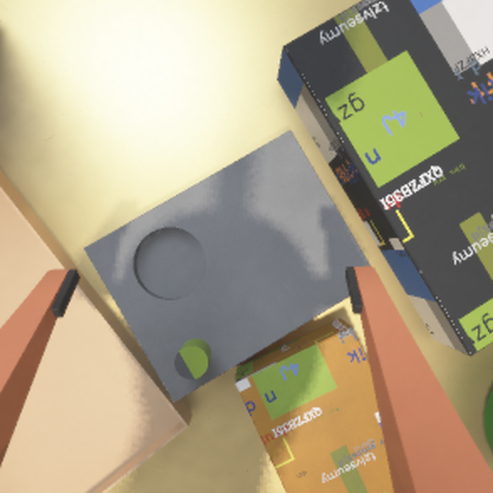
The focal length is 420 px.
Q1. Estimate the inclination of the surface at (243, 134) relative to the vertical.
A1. About 90°.

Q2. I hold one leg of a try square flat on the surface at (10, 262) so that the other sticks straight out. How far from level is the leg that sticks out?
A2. About 90°.

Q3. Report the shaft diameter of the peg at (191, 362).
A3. About 16 mm.

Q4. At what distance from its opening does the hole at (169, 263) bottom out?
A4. About 8 mm.

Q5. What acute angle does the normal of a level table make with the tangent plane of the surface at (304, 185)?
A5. About 90°.

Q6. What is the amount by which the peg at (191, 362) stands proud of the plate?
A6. About 18 mm.

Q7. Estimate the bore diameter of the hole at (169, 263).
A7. About 39 mm.

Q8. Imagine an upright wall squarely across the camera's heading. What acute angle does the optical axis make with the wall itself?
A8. About 1°.

